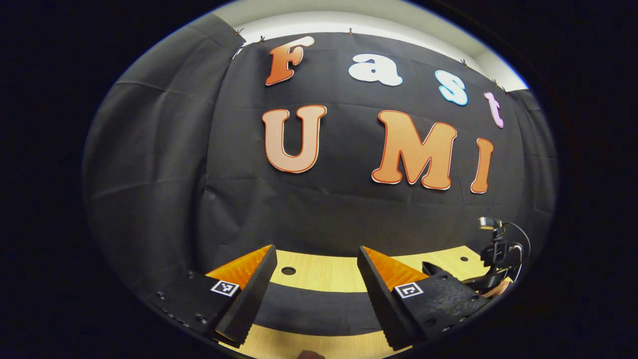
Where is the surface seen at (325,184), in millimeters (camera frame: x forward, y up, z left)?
(634, -4, -25)

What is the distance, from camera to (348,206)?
2.074 feet

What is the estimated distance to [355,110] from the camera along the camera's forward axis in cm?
54.4

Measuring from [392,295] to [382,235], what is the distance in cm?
64.0

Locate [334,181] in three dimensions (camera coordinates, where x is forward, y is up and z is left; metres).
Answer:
(0.623, 0.012, -0.058)

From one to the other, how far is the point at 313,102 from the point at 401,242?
2.599 ft

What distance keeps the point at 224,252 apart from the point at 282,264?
393 mm

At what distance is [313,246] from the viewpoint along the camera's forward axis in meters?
0.708

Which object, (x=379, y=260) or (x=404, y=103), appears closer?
(x=379, y=260)

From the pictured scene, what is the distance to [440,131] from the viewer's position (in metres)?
0.474

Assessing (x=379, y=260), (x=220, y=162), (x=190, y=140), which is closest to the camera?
(x=379, y=260)

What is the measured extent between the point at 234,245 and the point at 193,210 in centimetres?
31.8

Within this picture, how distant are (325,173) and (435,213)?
51.8 centimetres

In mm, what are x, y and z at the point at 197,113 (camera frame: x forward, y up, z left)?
(489, 357, 543)

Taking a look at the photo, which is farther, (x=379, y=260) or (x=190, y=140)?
(x=190, y=140)

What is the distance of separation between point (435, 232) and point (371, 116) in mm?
633

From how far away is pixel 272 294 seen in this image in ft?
1.260

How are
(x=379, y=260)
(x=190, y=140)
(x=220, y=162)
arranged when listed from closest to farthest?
(x=379, y=260)
(x=190, y=140)
(x=220, y=162)

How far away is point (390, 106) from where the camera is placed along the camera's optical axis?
51.2 cm

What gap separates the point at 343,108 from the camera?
0.551 meters

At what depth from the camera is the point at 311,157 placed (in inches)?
24.49

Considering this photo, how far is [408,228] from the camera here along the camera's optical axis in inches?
23.42
